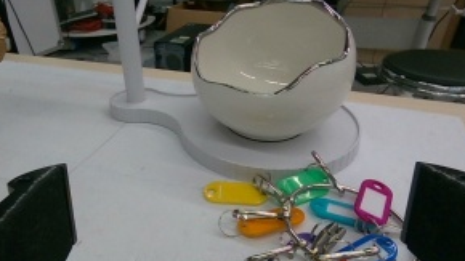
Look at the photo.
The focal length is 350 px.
How broad is the egg-shaped white bowl? I need it in cm.

12.7 cm

Please tell me the depth of the egg-shaped white bowl as seen from the camera. I need it in cm.

33.2 cm

what is distance of the yellow tag at x=236, y=192 to the camera
I need it in cm.

26.3 cm

Distance from the yellow tag at x=236, y=192 to the egg-shaped white bowl at x=274, y=55? I need it in cm.

15.0 cm

